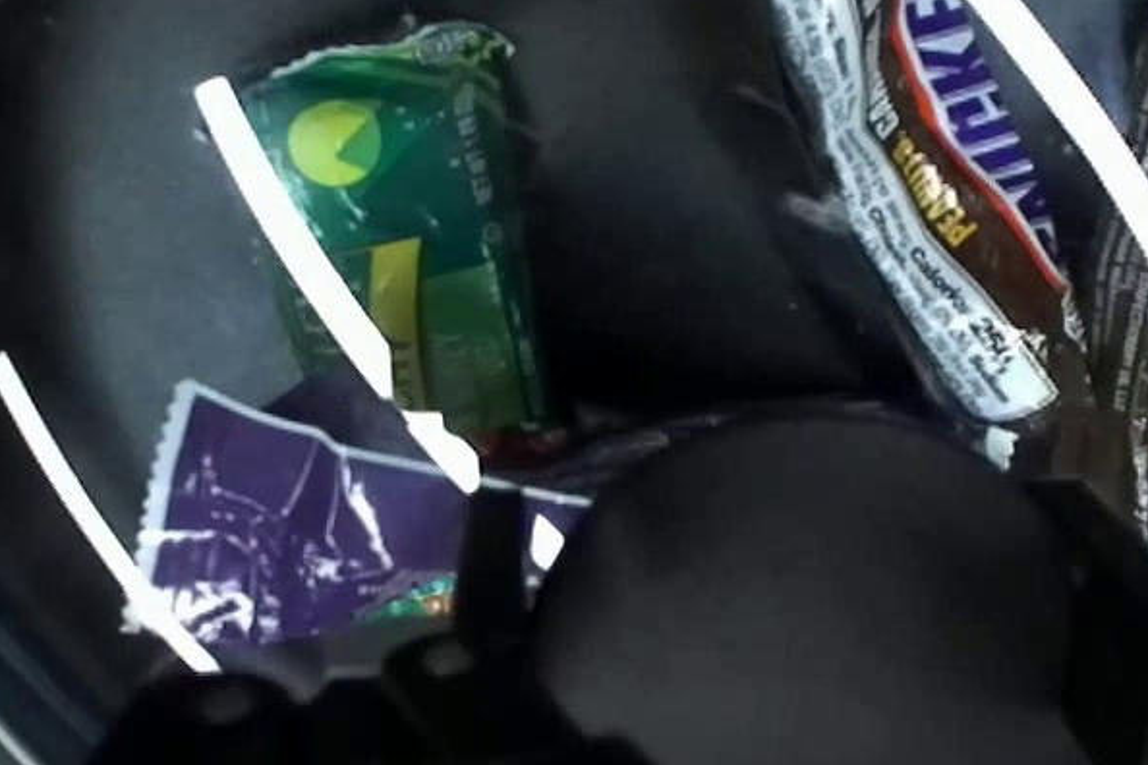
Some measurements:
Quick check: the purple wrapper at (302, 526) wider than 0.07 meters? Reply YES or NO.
NO.
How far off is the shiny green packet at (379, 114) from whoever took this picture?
About 0.220 meters.
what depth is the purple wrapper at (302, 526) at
About 0.207 meters.
